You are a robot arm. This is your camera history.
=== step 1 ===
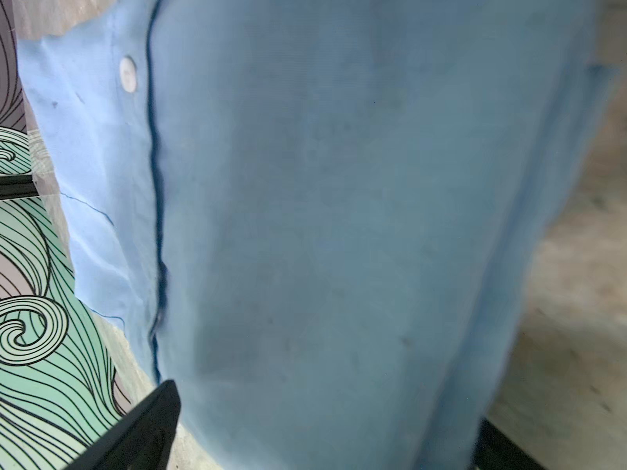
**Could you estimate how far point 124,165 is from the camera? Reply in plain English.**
Seen from the camera, point 124,165 lies at a depth of 0.116 m.

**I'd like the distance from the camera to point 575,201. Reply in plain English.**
The camera's distance to point 575,201 comes out to 0.065 m.

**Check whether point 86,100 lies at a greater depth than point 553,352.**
Yes

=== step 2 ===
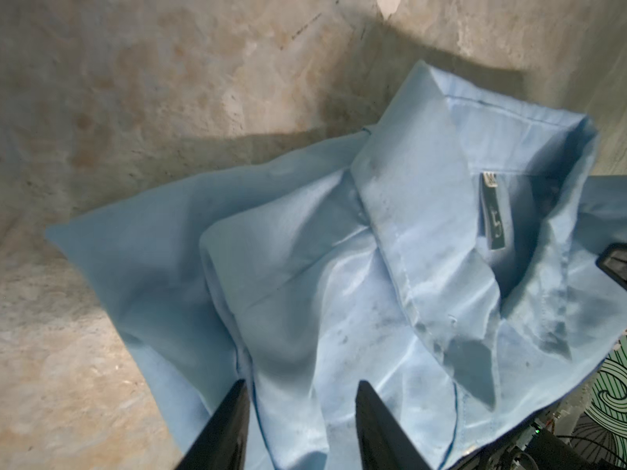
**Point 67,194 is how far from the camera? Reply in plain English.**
The scene depth at point 67,194 is 0.086 m.

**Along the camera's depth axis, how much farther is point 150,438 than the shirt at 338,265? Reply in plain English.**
The additional distance from the camera to point 150,438, beyond the shirt at 338,265, is 0.024 m.

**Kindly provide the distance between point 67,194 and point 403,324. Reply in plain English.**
Measured in 3D, the distance from point 67,194 to point 403,324 is 0.143 m.

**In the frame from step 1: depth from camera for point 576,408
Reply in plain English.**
Seen from the camera, point 576,408 lies at a depth of 0.073 m.

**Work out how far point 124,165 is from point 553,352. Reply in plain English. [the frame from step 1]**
The Euclidean distance from point 124,165 to point 553,352 measures 0.168 m.

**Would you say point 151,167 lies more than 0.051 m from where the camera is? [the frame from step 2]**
Yes

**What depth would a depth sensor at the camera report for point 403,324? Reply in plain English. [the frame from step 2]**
Point 403,324 has a depth from the camera of 0.126 m.

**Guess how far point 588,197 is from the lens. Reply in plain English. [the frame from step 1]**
Point 588,197 sits 0.064 m from the camera.

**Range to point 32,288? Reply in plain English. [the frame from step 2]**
From the lens, point 32,288 is about 0.087 m away.

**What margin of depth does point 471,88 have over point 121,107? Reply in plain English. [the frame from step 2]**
From the camera, point 471,88 is more distant than point 121,107 by 0.031 m.

